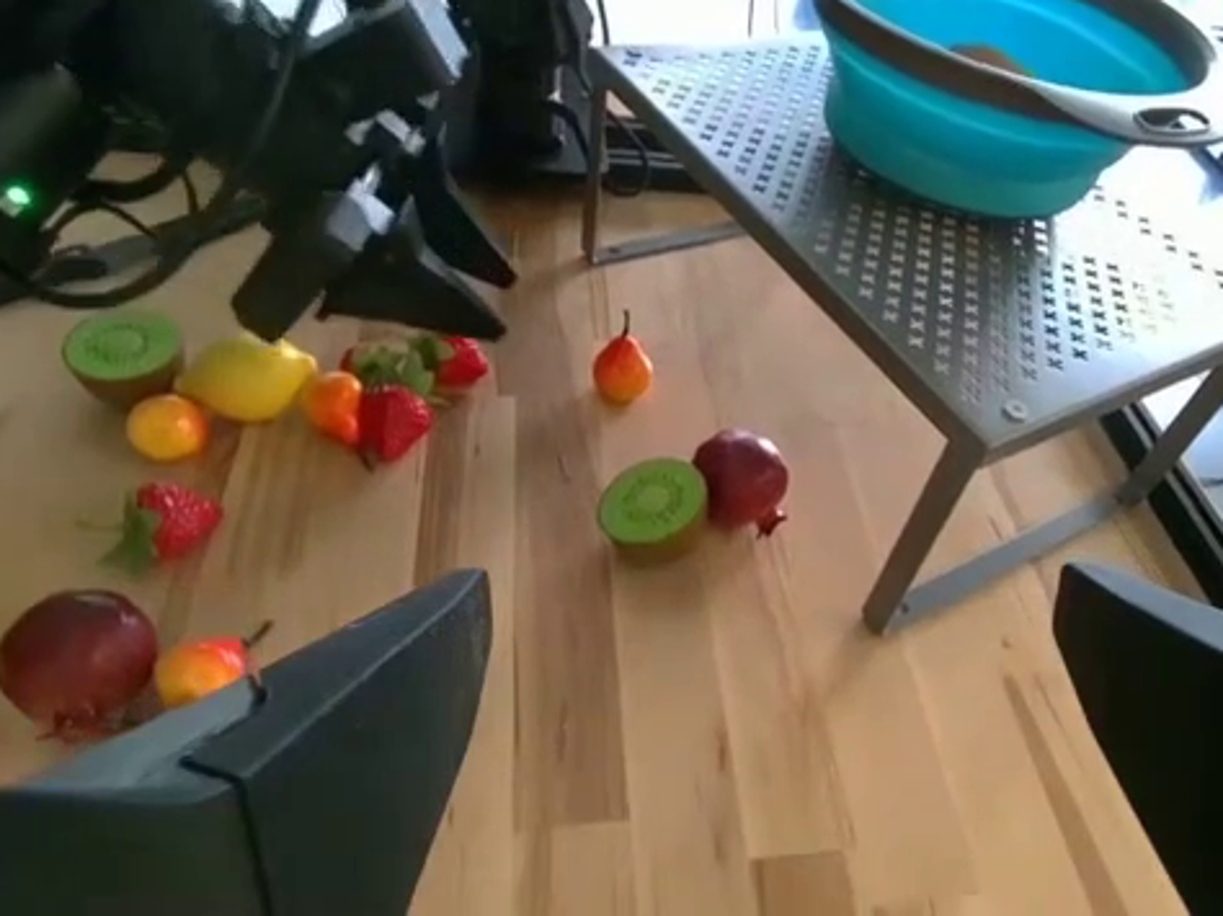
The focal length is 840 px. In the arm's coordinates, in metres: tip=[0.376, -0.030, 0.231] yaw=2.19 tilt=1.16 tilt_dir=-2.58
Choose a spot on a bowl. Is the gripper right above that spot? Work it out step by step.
Bowl: pixel (989, 125)
Spot straight below the gripper: below the picture
Gap right in the picture ~ 0.107 m
Gap up in the picture ~ 0.264 m
Picture right, in the arm's axes = (cos(yaw), sin(yaw)) = (cos(2.19), sin(2.19)) = (-0.580, 0.814)
Picture up, in the arm's axes = (-sin(yaw), cos(yaw)) = (-0.814, -0.580)
Move = gap right * picture right + gap up * picture up = 0.107 * (-0.580, 0.814) + 0.264 * (-0.814, -0.580) = (-0.277, -0.066) m
Target = tip + move = (0.376, -0.030) + (-0.277, -0.066) = (0.099, -0.096) m
Length of the move = sqrt((-0.277)**2 + (-0.066)**2) = 0.285 m
Lined up (within 0.02 m)? 0.285 >= 0.02, so no
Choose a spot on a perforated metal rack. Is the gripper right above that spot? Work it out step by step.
Perforated metal rack: pixel (1035, 321)
Spot straight below the gripper: below the picture
Gap right in the picture ~ 0.140 m
Gap up in the picture ~ 0.221 m
Picture right, in the arm's axes = (cos(yaw), sin(yaw)) = (cos(2.19), sin(2.19)) = (-0.580, 0.814)
Picture up, in the arm's axes = (-sin(yaw), cos(yaw)) = (-0.814, -0.580)
Move = gap right * picture right + gap up * picture up = 0.140 * (-0.580, 0.814) + 0.221 * (-0.814, -0.580) = (-0.261, -0.014) m
Target = tip + move = (0.376, -0.030) + (-0.261, -0.014) = (0.115, -0.044) m
Length of the move = sqrt((-0.261)**2 + (-0.014)**2) = 0.261 m
Lined up (within 0.02 m)? 0.261 >= 0.02, so no
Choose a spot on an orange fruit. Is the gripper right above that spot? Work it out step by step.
Orange fruit: pixel (163, 421)
Spot straight below the gripper: below the picture
Gap right in the picture ~ -0.232 m
Gap up in the picture ~ 0.208 m
Picture right, in the arm's axes = (cos(yaw), sin(yaw)) = (cos(2.19), sin(2.19)) = (-0.580, 0.814)
Picture up, in the arm's axes = (-sin(yaw), cos(yaw)) = (-0.814, -0.580)
Move = gap right * picture right + gap up * picture up = -0.232 * (-0.580, 0.814) + 0.208 * (-0.814, -0.580) = (-0.035, -0.309) m
Target = tip + move = (0.376, -0.030) + (-0.035, -0.309) = (0.341, -0.339) m
Length of the move = sqrt((-0.035)**2 + (-0.309)**2) = 0.311 m
Lined up (within 0.02 m)? 0.311 >= 0.02, so no
